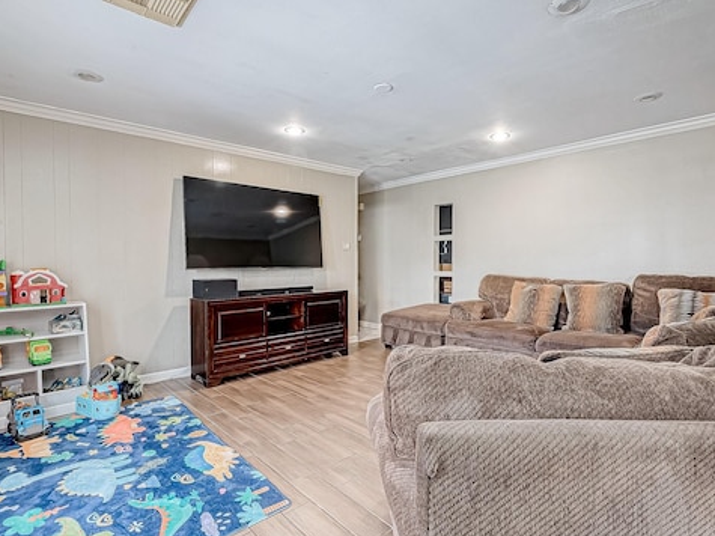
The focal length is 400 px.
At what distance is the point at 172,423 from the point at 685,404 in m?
2.97

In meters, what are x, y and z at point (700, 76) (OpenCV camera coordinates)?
(2.29, -1.28, 2.61)

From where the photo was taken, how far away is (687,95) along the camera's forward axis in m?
2.93

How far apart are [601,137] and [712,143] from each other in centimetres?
88

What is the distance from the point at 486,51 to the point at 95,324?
3.72 meters

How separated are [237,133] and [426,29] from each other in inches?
90.5

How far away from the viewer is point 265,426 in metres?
2.80

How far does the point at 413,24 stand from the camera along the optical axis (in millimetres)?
2072

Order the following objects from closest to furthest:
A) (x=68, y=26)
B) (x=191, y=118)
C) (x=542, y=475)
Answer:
(x=542, y=475) < (x=68, y=26) < (x=191, y=118)

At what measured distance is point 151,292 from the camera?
3.84 meters

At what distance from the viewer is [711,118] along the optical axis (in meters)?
3.36

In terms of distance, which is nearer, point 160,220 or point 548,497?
point 548,497

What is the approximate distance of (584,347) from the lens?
10.7ft

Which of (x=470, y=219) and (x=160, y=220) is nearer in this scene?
(x=160, y=220)

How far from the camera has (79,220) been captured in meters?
3.44

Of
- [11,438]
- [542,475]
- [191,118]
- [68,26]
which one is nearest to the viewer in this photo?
[542,475]

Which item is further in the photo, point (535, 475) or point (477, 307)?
point (477, 307)

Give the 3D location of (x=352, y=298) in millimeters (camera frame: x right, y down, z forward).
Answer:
(-54, 432, 5494)

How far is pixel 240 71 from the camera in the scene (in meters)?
2.60

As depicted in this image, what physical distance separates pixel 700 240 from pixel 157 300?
16.6 ft

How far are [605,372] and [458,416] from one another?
37cm

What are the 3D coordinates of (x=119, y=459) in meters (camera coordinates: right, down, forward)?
(-1.39, 1.13, 2.35)

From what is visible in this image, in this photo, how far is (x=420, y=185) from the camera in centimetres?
580
